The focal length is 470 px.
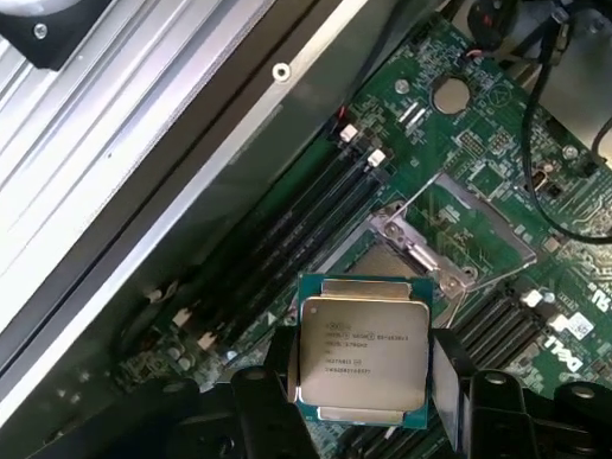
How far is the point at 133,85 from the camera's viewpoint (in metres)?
0.310

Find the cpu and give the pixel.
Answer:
[359,352]

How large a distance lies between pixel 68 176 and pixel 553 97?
0.316 metres

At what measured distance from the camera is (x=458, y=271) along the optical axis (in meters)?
0.255

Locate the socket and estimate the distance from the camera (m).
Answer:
(384, 260), 0.272 m

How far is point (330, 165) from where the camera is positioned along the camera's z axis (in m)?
0.273

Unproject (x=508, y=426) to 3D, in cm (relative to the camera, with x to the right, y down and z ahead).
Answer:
(3.6, 3.5, 8.1)

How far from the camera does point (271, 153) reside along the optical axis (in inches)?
8.70

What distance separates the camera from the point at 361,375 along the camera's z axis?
137mm

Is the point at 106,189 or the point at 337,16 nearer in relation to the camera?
the point at 337,16

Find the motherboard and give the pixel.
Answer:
(491, 160)

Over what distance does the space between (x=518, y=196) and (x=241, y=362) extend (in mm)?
195

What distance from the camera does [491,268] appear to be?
10.48 inches

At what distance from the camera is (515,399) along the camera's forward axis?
9.2cm

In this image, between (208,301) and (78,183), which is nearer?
(208,301)

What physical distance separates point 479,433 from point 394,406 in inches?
2.30

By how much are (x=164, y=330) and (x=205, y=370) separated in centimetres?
3.7

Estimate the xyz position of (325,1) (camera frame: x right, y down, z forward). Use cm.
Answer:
(0.5, -5.9, 11.9)

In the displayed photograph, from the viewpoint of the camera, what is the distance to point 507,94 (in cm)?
25.4

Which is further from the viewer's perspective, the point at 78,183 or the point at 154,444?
the point at 78,183
